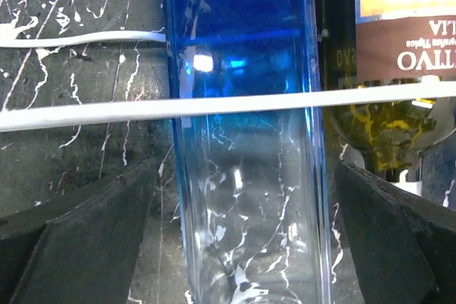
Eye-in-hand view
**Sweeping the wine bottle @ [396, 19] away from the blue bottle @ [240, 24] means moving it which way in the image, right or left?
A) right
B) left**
A)

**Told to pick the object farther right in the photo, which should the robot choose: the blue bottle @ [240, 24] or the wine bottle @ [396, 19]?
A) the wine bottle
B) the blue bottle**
A)

